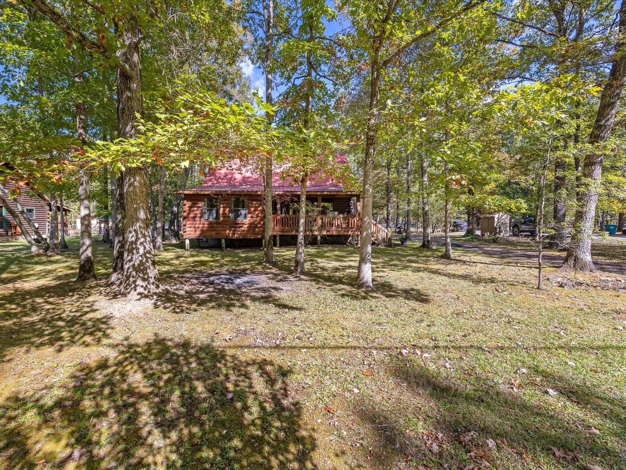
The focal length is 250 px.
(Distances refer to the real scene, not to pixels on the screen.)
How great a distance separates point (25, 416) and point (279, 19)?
1161cm

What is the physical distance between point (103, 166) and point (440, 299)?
284 inches

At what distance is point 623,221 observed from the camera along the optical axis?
2937cm

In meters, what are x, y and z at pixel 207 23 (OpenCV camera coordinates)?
(-3.35, -6.65, 7.80)

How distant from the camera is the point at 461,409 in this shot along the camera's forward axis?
2.74 meters

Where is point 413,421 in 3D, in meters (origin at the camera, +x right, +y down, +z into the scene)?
(0.97, 1.82, 2.57)

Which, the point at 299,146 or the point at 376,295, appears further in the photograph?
the point at 376,295

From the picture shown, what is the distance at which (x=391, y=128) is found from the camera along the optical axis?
230 inches

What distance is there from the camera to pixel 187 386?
283 cm

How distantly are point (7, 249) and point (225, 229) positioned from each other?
1169 centimetres

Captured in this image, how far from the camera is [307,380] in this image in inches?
122

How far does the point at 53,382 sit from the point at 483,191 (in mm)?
10442

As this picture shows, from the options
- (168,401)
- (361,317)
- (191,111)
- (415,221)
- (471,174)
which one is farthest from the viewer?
(415,221)

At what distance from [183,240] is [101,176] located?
29.1 feet

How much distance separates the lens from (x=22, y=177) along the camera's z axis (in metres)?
3.09

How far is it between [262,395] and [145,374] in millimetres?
1496

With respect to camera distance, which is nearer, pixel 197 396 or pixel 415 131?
pixel 197 396

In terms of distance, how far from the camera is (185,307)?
203 inches

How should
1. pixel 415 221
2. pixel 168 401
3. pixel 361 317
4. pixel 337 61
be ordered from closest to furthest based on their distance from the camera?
pixel 168 401, pixel 361 317, pixel 337 61, pixel 415 221

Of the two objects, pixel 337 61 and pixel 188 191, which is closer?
pixel 337 61

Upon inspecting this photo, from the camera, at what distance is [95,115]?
929cm

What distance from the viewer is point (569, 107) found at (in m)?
10.3

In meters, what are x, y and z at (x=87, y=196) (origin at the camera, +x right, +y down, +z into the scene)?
(-6.88, -1.19, 7.35)
